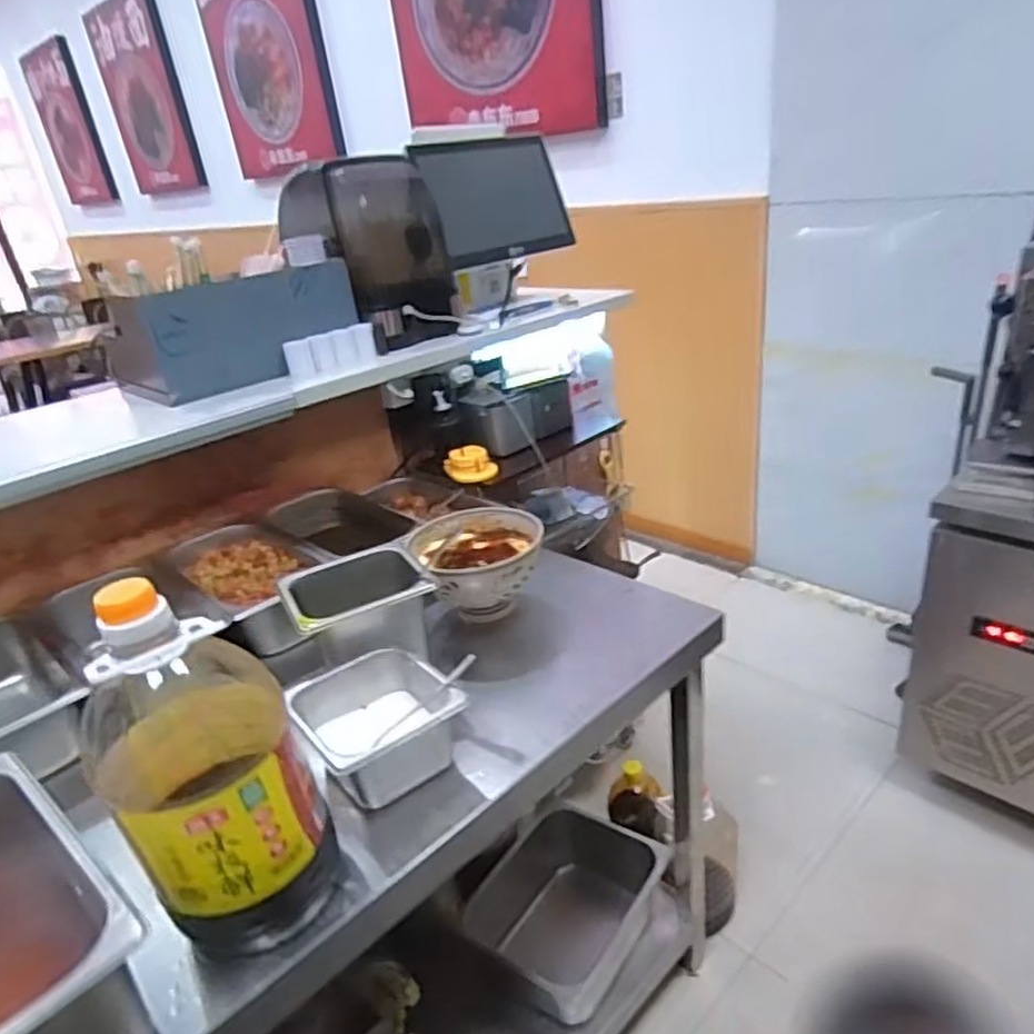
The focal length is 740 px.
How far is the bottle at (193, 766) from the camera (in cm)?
65.2
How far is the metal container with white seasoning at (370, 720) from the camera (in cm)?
86.5
